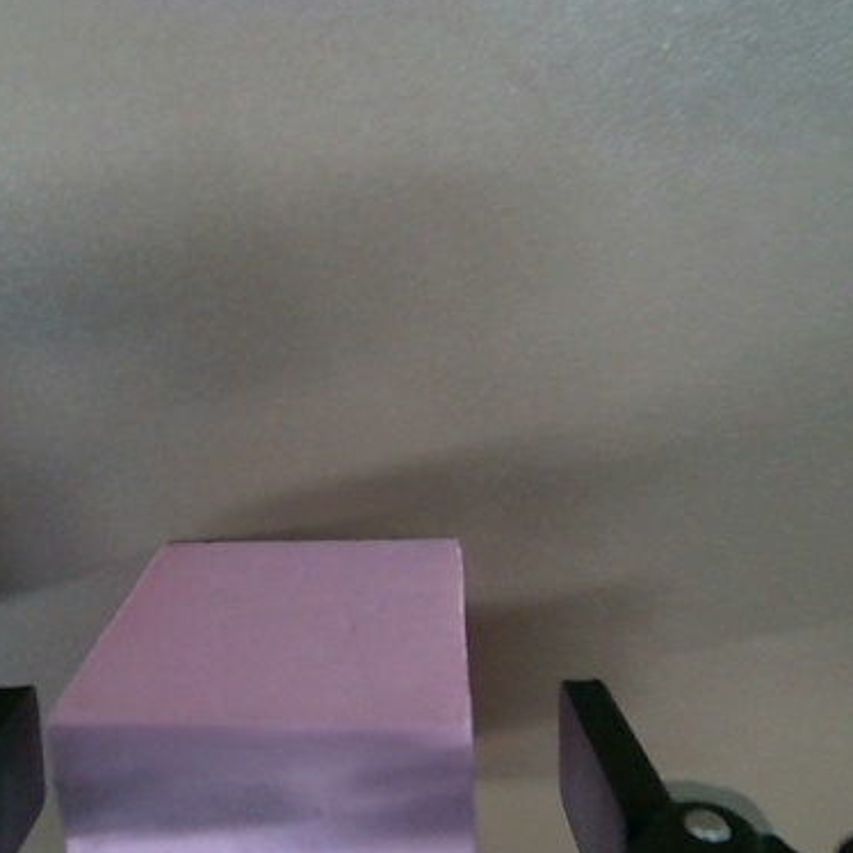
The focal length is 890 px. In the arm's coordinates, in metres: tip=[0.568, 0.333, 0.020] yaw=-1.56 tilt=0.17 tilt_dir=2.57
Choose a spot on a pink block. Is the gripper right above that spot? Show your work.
Pink block: pixel (277, 701)
Going straight down, the gripper lands at: (303, 694)
Gap right in the image: about 0.002 m
Gap up in the image: about 0.023 m
Image right, in the arm's axes = (cos(yaw), sin(yaw)) = (cos(-1.56), sin(-1.56)) = (0.011, -1.000)
Image up, in the arm's axes = (-sin(yaw), cos(yaw)) = (1.000, 0.011)
Move = gap right * image right + gap up * image up = 0.002 * (0.011, -1.000) + 0.023 * (1.000, 0.011) = (0.023, -0.002) m
Target = tip + move = (0.568, 0.333) + (0.023, -0.002) = (0.591, 0.331) m
Distance to move = sqrt(0.023^2 + (-0.002)^2) = 0.023 m
Lined up (within 0.02 m)? 0.023 >= 0.02, so no
